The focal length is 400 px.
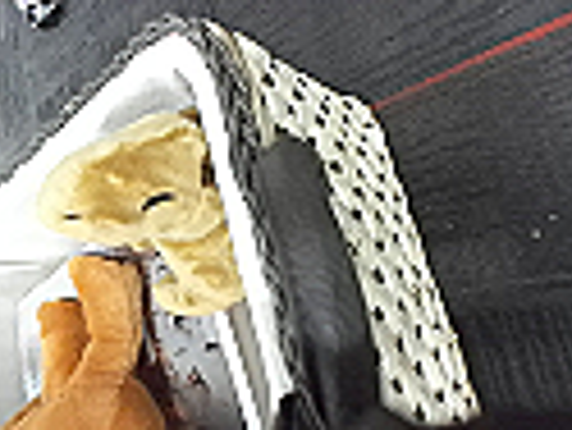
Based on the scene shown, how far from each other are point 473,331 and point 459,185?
15.1 centimetres

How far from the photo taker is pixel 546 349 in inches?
15.26

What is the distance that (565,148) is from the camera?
0.379 m

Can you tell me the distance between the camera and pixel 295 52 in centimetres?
54.5

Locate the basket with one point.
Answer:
(377, 217)

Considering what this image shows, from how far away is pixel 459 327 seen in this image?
1.402 feet

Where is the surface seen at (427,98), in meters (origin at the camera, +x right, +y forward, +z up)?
(0.154, 0.448, 0.127)

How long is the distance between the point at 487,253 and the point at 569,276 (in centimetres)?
6.8

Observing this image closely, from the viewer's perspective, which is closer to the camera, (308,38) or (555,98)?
(555,98)

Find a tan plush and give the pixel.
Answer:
(139, 198)

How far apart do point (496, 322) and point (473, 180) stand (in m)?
0.144

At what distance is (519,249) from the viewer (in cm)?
40.0

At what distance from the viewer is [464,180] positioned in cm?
42.8

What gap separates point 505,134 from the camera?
406 mm

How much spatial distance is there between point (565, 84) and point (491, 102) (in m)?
0.059

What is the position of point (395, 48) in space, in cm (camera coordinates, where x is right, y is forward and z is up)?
(12.5, 46.7, 19.1)

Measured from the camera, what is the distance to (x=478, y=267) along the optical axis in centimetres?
42.0
